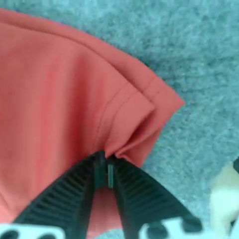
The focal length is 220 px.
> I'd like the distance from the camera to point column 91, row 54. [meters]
0.112 meters
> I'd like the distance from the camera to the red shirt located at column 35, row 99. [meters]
0.119 meters
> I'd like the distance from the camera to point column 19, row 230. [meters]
0.072 meters
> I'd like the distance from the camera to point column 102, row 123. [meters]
0.122 meters
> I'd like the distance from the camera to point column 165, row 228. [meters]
0.074 meters
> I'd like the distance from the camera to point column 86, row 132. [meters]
0.125 meters
